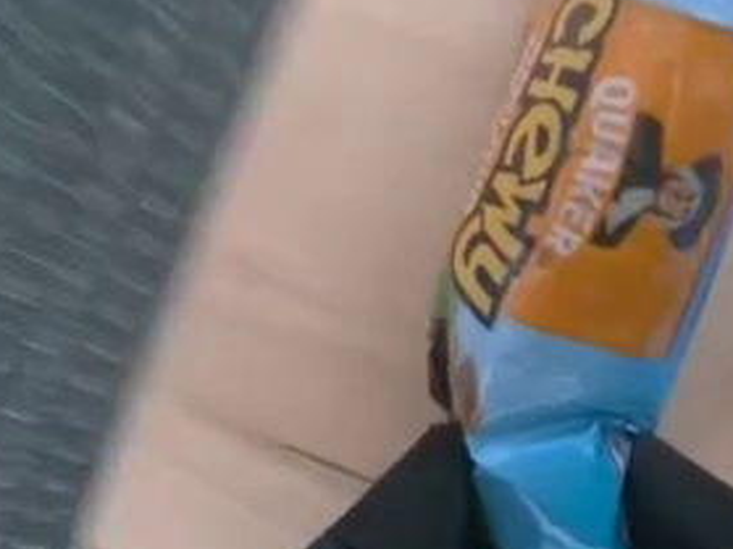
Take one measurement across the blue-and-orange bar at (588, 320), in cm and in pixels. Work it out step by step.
Real span ≈ 2.8 cm
Opposite edges: (438, 286), (689, 344)
Span in pixels = √((689 - 438)² + (344 - 286)²) = 258 px
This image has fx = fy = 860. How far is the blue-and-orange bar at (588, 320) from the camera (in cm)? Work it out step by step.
Distance = focal length × real span / span in pixels = 860 × 2.8 / 258 = 9.3 cm
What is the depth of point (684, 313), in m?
0.090
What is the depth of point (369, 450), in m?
0.118
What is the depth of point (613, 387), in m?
0.089
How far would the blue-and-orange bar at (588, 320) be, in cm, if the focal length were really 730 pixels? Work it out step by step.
Distance = focal length × real span / span in pixels = 730 × 2.8 / 258 = 7.9 cm
